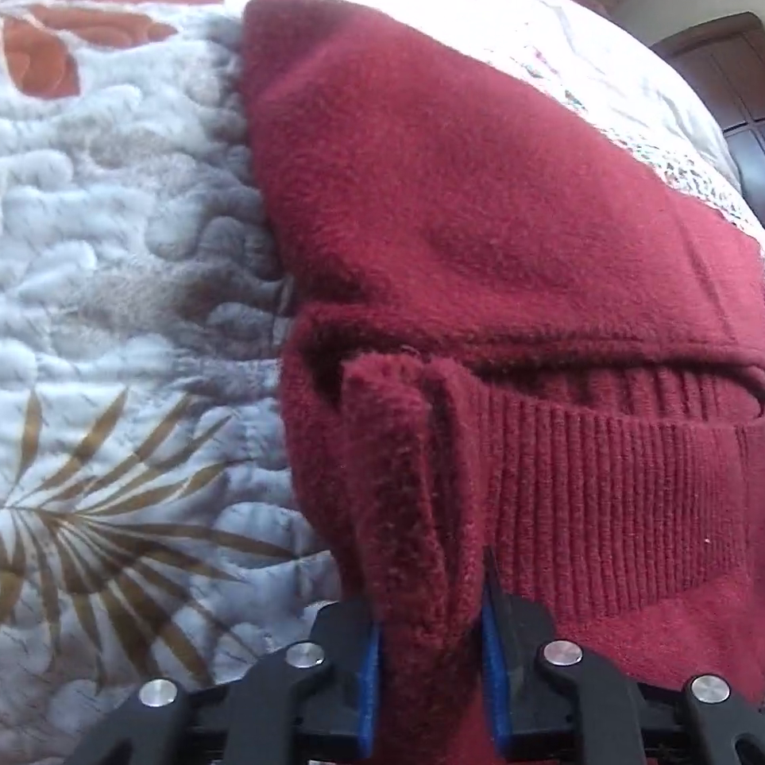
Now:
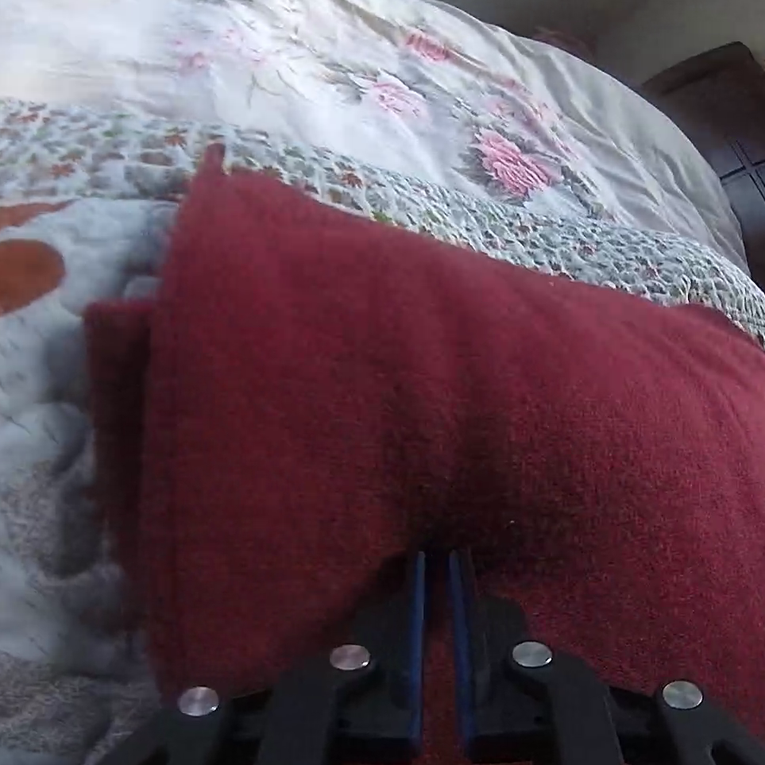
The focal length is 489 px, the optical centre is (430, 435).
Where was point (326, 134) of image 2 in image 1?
hidden
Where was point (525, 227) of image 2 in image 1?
hidden
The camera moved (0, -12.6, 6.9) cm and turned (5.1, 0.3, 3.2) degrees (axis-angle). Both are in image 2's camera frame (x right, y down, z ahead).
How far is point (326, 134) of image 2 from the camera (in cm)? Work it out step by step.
Same point in image 1: hidden, so can't triangulate
Depth ≈ 45.7 cm
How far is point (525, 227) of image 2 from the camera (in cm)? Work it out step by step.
Same point in image 1: hidden, so can't triangulate
Depth ≈ 40.4 cm
